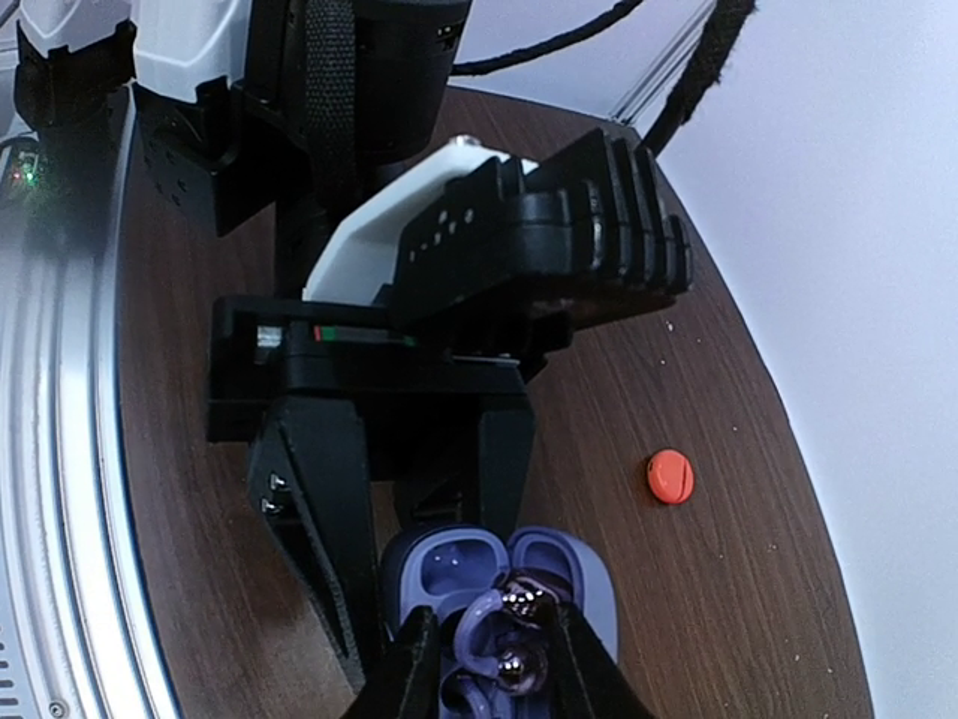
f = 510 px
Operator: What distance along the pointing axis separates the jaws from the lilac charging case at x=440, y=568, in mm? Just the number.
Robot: 16
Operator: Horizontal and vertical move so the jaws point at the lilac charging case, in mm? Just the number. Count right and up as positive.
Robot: (-12, +1)
